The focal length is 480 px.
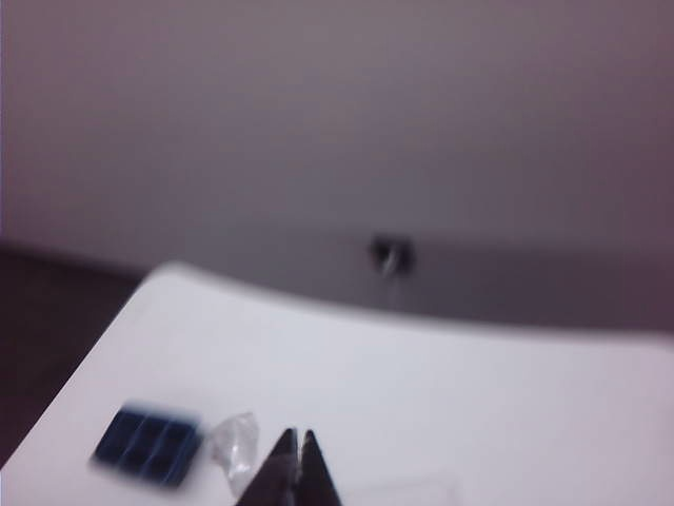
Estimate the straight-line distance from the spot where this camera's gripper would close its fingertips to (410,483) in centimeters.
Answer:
37.6

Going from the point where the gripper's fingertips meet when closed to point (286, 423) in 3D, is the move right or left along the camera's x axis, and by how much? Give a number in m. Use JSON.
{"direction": "left", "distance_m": 0.049}

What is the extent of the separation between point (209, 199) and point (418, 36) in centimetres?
66.8

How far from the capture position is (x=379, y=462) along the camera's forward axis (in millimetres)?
445

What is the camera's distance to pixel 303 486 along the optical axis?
82 mm

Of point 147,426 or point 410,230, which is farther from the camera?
point 410,230

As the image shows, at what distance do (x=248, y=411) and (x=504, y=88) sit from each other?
1.710 ft

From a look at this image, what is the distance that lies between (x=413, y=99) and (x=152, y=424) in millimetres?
551

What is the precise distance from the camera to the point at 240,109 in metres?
0.868

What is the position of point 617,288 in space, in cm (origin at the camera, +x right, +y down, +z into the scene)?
(48.6, 6.5, 85.3)

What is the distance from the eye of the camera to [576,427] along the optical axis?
1.348 ft

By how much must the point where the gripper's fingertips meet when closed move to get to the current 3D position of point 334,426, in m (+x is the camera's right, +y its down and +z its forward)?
(0.000, 0.138, 0.386)

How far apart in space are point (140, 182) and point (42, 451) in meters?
0.752

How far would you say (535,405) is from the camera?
433 mm

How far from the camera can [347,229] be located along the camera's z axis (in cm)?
102.4

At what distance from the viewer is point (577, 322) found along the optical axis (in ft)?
3.191

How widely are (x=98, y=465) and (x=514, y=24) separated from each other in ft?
2.298

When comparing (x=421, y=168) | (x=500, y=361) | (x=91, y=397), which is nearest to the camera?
(x=500, y=361)

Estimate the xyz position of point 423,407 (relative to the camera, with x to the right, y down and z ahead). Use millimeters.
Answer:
(78, 151, 464)

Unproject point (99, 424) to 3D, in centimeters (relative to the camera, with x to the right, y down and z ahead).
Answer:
(-29.1, 20.6, 57.4)

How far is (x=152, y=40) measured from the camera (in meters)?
0.831

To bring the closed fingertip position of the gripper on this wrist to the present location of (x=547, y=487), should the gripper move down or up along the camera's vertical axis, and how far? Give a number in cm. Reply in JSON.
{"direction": "down", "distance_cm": 15.4}

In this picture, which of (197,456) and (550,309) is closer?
(197,456)

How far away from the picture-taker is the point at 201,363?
0.587 metres

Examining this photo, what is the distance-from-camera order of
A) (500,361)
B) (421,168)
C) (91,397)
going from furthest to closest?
(421,168) > (91,397) > (500,361)

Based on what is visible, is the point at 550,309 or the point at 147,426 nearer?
the point at 147,426

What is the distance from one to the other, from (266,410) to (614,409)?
0.333m
